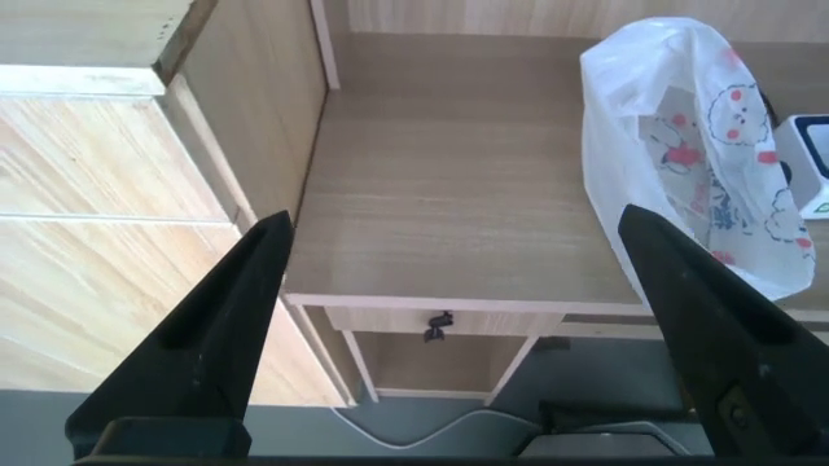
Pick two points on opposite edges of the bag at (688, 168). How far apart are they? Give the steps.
True size ≈ 20.2 cm
Edge pixels: (594, 210), (774, 132)
Apparent size = √((774 − 594)² + (210 − 132)²) = 196 px
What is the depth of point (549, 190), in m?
0.498
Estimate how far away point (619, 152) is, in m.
0.402
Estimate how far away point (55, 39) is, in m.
0.237
